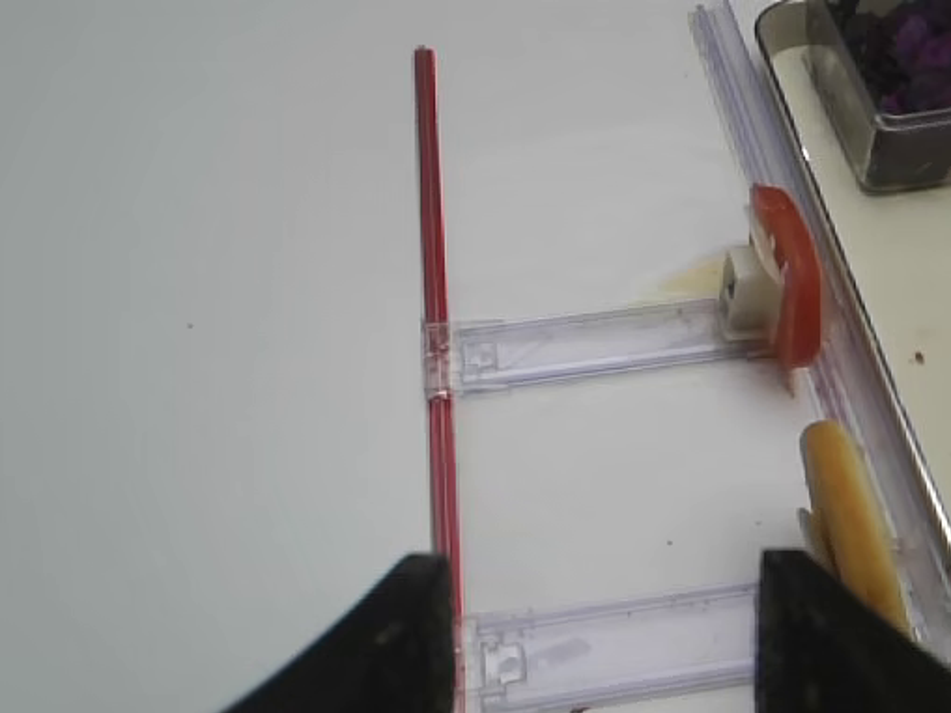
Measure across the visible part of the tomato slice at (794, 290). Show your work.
Real span ≈ 7.5 cm
Opposite edges: (779, 189), (806, 364)
Apparent span = √((806 − 779)² + (364 − 189)²) = 177 px
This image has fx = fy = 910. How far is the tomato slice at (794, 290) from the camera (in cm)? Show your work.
Depth = focal length × real span / apparent span = 910 × 7.5 / 177 = 38.6 cm
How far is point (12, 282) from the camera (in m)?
0.45
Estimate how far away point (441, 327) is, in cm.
42.0
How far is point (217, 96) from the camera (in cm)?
51.7
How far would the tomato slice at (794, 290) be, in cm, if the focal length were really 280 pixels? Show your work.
Depth = focal length × real span / apparent span = 280 × 7.5 / 177 = 11.9 cm
